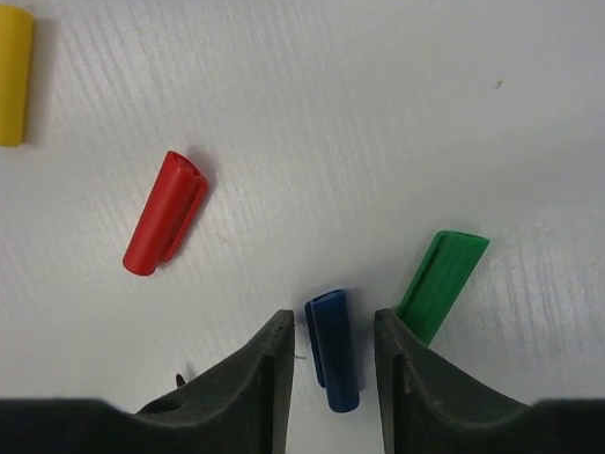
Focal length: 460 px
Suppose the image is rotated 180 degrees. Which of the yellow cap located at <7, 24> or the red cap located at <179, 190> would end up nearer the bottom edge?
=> The yellow cap
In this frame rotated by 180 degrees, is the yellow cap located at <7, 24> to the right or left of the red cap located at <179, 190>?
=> Right
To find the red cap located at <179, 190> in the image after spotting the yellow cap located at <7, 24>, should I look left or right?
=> Right
